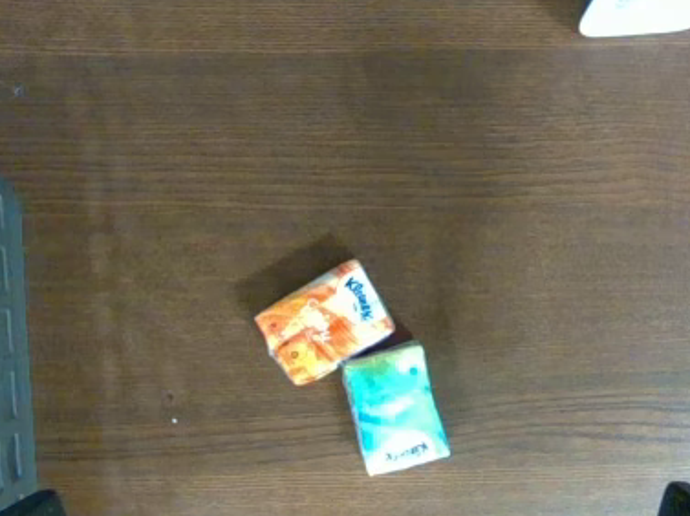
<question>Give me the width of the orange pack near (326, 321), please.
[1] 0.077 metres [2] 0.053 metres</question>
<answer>[2]</answer>
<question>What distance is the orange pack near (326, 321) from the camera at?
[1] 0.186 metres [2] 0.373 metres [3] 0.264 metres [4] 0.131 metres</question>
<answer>[2]</answer>
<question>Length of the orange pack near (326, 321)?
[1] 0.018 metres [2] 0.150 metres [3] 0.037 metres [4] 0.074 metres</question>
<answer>[4]</answer>
